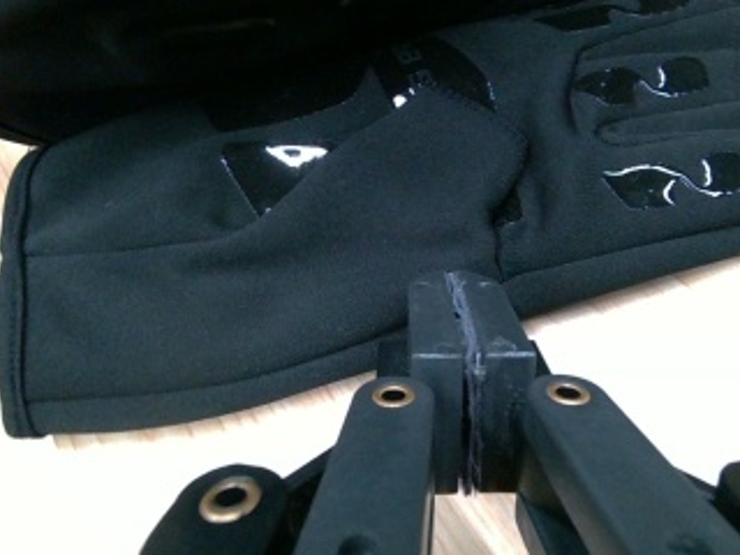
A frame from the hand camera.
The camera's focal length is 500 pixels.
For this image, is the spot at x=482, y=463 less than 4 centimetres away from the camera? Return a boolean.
false
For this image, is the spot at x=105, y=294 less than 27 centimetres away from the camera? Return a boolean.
true
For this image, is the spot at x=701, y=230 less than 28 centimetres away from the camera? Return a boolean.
true
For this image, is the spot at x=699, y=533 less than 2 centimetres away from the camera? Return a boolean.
false
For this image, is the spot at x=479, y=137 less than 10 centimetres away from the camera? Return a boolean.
false
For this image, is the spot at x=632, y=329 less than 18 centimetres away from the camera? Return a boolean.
true
